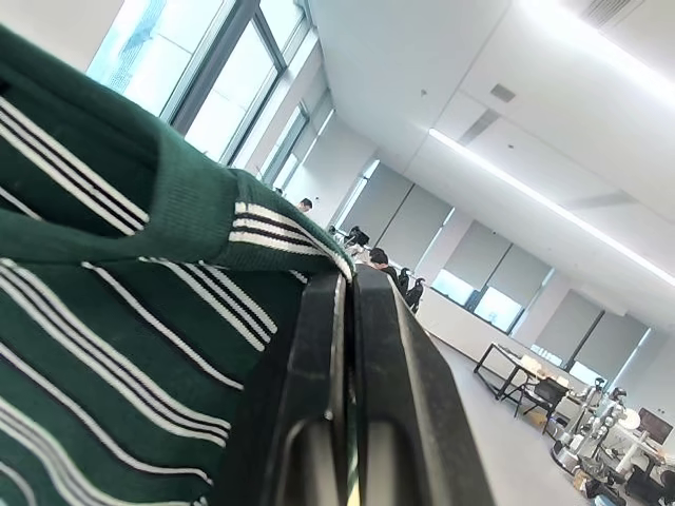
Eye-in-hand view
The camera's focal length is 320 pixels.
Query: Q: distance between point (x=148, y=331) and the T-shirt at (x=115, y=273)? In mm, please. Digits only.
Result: 22
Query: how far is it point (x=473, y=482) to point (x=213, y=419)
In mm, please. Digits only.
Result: 90
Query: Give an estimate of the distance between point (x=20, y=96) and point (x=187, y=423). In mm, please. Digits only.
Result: 110
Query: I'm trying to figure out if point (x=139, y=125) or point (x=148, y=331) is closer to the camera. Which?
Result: point (x=139, y=125)
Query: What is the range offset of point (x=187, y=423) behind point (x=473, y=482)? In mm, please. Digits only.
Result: 64
